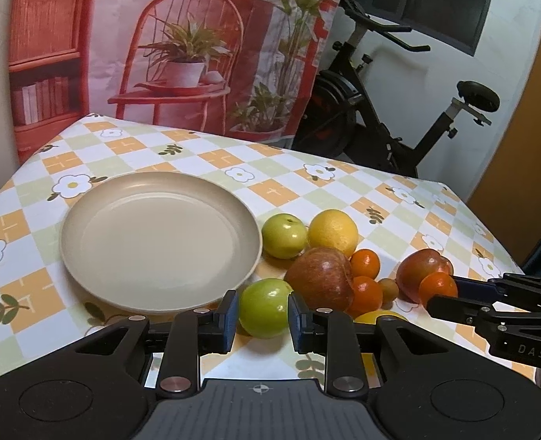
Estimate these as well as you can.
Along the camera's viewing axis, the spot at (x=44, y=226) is 0.246 m out.
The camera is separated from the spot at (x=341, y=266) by 0.236 m.
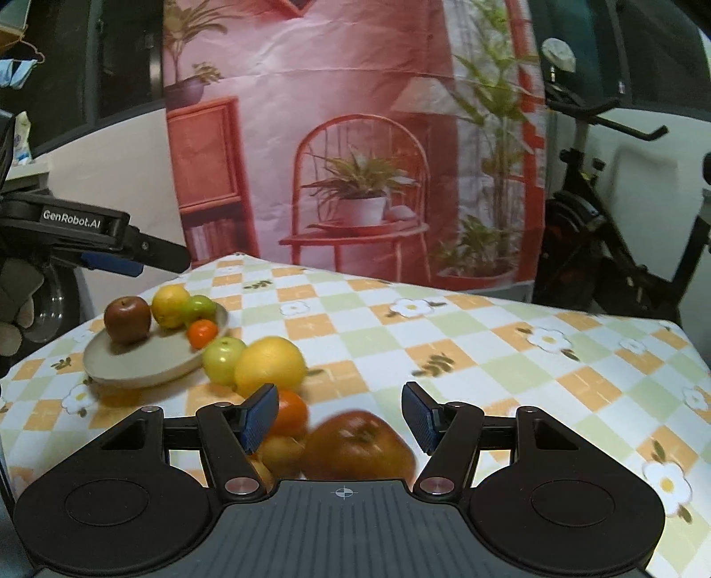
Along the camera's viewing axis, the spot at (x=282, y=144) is 0.815 m out.
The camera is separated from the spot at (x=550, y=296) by 1.185 m.
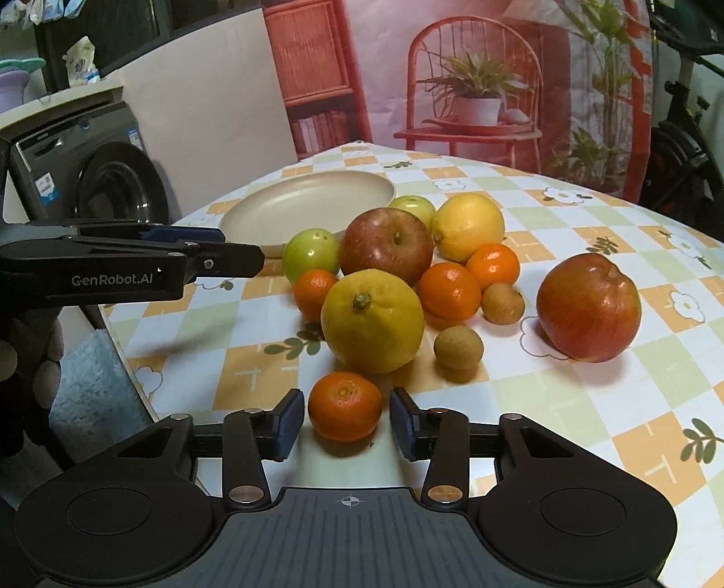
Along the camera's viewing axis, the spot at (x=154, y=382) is 0.217 m out.
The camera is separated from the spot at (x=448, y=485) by 0.061 m.
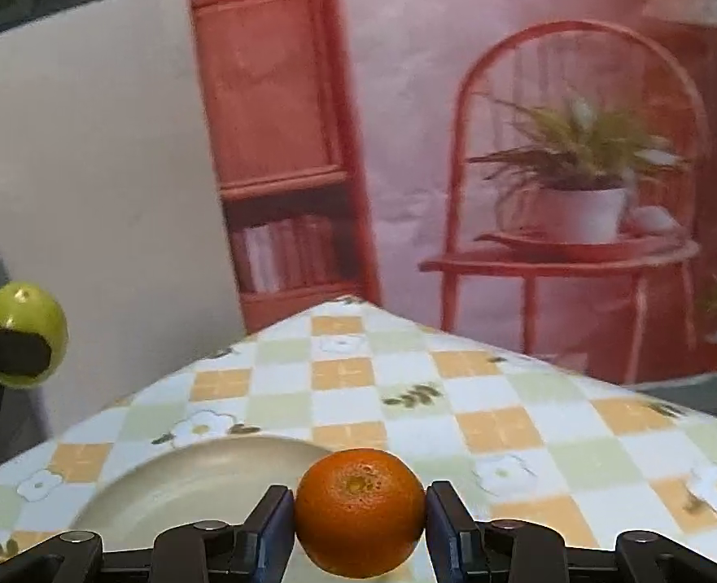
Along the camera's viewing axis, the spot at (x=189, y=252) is 1.190 m out.
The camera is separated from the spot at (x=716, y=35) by 0.755 m.
